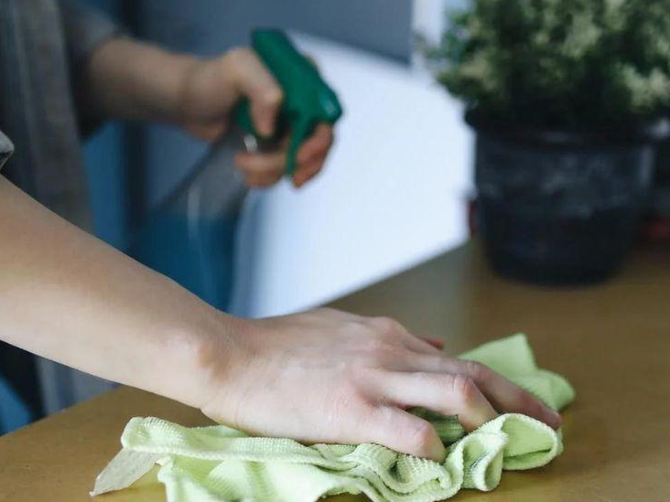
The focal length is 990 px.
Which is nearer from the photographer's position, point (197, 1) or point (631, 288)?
point (631, 288)

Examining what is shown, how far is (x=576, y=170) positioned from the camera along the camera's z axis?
95 cm

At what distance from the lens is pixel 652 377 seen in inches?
31.6

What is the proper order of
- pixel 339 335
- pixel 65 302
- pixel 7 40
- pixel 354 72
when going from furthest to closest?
pixel 354 72, pixel 7 40, pixel 339 335, pixel 65 302

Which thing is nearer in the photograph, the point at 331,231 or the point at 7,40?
the point at 7,40

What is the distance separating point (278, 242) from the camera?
2134mm

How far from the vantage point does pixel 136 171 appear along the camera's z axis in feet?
7.57

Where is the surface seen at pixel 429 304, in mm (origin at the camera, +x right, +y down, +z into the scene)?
(91, 51, 960)

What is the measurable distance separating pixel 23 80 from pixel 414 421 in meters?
0.52

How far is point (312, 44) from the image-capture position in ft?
6.58

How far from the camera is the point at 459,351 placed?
846mm

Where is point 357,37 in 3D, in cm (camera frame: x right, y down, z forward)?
(4, -42, 195)

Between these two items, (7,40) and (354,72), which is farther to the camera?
(354,72)

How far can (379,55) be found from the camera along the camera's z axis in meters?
1.93

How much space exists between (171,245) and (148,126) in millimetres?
570

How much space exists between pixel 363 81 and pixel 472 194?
0.77m

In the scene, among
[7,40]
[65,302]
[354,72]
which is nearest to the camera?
[65,302]

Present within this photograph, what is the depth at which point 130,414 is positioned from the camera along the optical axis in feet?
2.27

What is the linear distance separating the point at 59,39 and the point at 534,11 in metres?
0.46

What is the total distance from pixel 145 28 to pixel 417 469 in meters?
1.84

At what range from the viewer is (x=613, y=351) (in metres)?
0.86

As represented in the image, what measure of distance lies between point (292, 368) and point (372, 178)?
1.39m

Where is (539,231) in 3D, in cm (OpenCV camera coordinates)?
(20, -2, 98)
